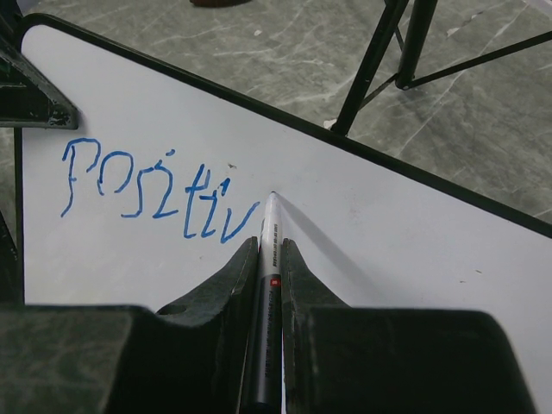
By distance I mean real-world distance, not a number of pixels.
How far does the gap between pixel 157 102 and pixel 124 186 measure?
0.064 metres

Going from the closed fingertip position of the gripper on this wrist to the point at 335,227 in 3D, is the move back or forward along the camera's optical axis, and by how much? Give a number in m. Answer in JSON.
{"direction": "forward", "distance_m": 0.045}

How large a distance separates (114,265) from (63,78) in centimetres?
13.1

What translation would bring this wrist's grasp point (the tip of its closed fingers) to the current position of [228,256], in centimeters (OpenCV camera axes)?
(-3.0, 1.5, 7.3)

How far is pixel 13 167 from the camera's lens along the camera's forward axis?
1.554 feet

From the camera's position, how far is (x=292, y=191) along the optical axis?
0.638 feet

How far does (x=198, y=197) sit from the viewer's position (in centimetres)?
21.2

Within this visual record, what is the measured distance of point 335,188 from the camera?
0.615ft

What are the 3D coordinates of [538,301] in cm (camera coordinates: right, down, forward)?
(13.6, 5.1, 17.6)

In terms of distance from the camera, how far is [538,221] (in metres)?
0.169

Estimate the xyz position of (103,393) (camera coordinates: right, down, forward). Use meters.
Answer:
(-0.016, 0.017, 0.030)

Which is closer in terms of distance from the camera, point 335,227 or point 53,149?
point 335,227

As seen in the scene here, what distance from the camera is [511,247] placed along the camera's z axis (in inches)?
6.78

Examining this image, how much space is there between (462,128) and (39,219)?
42.3 centimetres

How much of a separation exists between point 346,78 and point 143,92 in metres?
0.295

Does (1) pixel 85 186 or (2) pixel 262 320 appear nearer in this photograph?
(2) pixel 262 320

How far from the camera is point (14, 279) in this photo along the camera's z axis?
420 mm

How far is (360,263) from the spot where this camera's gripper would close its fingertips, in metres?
0.072

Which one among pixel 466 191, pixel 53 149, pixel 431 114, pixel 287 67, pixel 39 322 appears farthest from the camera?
pixel 287 67

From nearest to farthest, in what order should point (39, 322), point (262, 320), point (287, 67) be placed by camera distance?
point (39, 322) → point (262, 320) → point (287, 67)

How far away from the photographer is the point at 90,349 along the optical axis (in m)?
0.031

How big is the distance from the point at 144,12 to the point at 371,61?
16.97 inches

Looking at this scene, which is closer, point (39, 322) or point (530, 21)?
point (39, 322)

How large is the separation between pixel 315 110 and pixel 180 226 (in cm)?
25.9

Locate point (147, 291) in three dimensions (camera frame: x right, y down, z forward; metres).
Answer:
(-0.100, 0.064, 0.248)

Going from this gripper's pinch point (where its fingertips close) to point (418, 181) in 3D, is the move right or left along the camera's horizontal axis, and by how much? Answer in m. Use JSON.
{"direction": "right", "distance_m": 0.077}

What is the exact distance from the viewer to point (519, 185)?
0.353 metres
